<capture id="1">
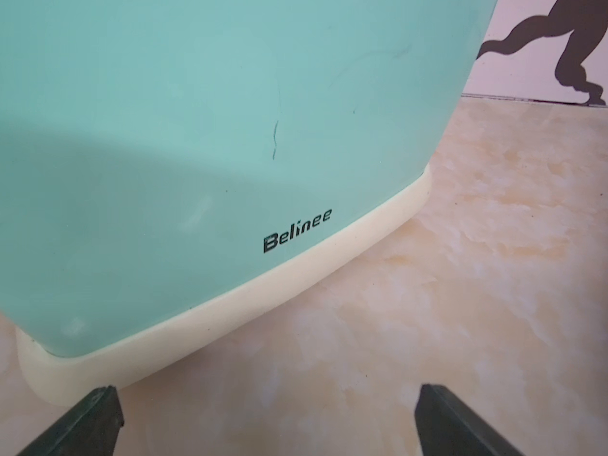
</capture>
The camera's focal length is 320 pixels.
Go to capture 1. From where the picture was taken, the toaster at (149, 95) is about 82 millimeters away.
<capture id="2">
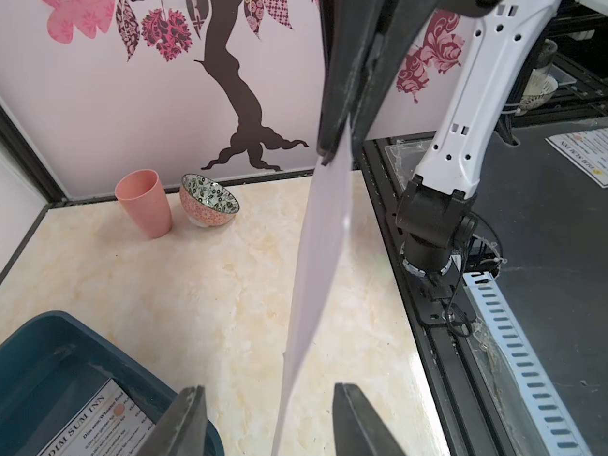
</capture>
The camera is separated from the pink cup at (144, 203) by 539 millimeters.
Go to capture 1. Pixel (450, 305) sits 219 millimeters from the camera.
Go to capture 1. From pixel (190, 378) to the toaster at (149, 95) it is 136 millimeters.
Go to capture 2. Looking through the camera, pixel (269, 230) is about 605 millimeters away.
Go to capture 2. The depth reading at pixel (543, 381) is 414 millimeters.
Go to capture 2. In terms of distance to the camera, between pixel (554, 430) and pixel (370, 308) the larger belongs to pixel (370, 308).
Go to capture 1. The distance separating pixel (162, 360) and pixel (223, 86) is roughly 125 millimeters.
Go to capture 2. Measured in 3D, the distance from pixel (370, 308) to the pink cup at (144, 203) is 405 millimeters.
